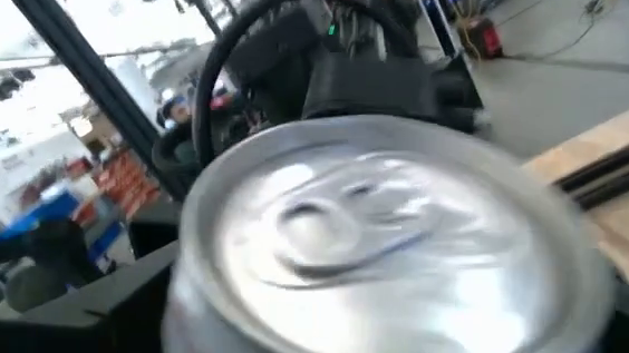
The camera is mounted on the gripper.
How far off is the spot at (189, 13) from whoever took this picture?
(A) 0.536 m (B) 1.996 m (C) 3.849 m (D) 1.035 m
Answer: (C)
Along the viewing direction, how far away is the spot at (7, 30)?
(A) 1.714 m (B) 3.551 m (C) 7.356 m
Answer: (B)
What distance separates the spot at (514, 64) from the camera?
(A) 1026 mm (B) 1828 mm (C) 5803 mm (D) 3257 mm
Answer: (D)
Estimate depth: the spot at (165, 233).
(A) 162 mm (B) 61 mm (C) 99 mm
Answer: (A)
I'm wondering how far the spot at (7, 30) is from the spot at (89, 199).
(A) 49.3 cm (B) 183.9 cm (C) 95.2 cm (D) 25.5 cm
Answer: (B)
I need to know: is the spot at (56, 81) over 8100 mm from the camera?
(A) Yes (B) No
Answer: (B)
